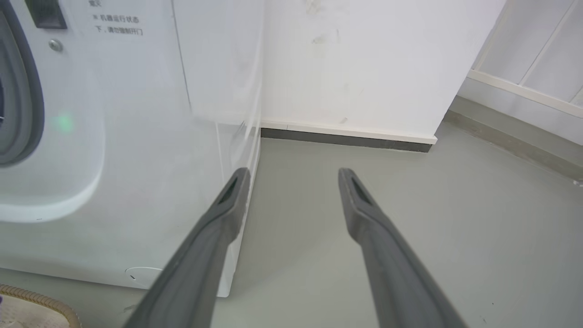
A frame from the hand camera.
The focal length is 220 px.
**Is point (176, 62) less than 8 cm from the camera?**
no

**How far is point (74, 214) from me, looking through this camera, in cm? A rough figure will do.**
26

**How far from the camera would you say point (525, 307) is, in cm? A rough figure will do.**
46

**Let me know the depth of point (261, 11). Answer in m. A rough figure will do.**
0.54

